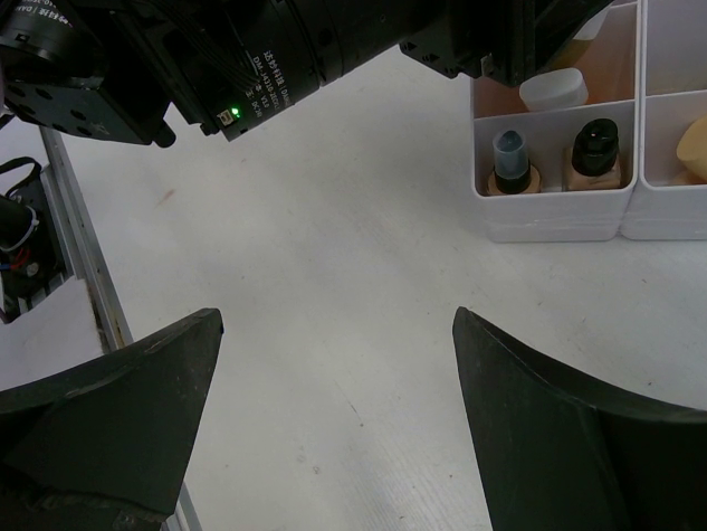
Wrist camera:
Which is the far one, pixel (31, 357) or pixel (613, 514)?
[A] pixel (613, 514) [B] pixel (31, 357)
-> [B] pixel (31, 357)
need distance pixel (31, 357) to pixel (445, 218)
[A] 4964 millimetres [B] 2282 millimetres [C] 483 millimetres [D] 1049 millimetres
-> [C] 483 millimetres
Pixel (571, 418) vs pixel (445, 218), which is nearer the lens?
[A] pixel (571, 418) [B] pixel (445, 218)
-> [A] pixel (571, 418)
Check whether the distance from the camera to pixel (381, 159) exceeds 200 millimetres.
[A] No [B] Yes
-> [B] Yes
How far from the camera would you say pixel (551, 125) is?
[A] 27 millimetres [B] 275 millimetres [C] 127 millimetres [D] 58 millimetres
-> [B] 275 millimetres
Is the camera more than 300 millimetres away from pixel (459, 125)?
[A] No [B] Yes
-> [B] Yes
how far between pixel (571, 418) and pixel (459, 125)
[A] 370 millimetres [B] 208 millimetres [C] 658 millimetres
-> [A] 370 millimetres
